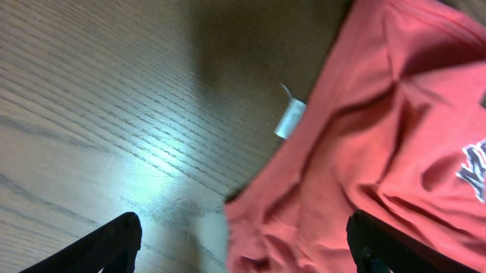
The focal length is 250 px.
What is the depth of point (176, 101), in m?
0.184
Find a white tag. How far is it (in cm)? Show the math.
Pixel: (296, 108)
Edge pixels: (281, 136), (299, 101)
Apparent size = √((299 − 281)² + (136 − 101)²) = 39 px
Actual size ≈ 3.2 cm
Depth = focal length × actual size ÷ apparent size = 250 × 3.2 ÷ 39 = 20.5 cm
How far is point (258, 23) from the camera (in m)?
0.174
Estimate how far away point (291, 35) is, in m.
0.179
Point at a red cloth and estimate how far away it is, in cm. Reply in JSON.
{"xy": [372, 158], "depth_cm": 18.8}
